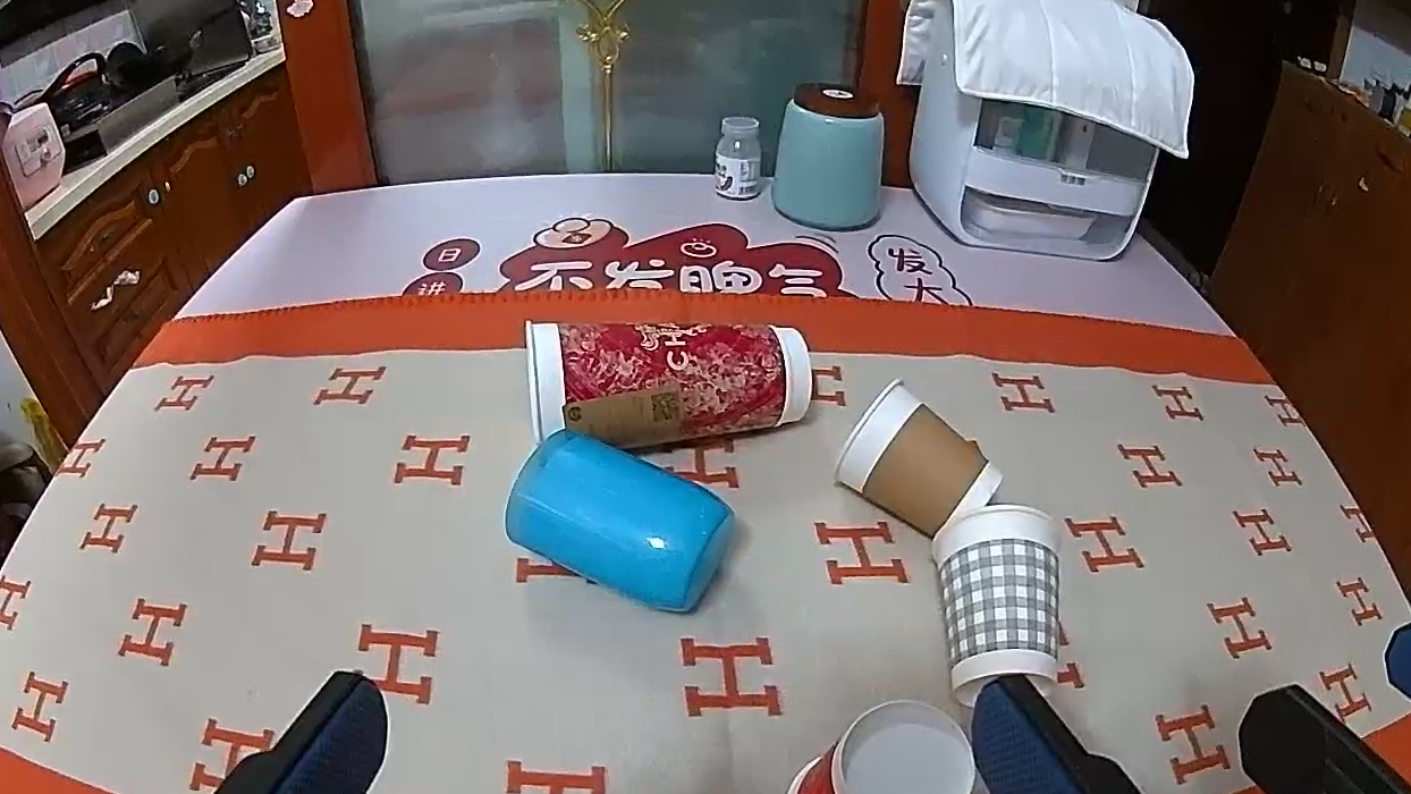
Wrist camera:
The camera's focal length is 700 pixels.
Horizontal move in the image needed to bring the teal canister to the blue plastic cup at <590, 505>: left.
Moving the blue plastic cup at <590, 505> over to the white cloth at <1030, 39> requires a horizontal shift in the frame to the right.
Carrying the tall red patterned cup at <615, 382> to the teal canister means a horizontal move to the right in the frame.
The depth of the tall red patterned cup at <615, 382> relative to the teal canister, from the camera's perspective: closer.
